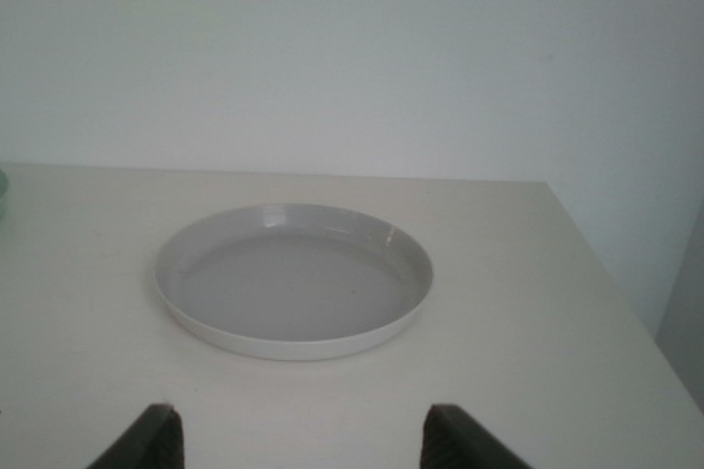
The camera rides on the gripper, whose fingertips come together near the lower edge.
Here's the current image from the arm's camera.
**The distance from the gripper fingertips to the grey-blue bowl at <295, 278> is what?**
It measures 0.354 m.

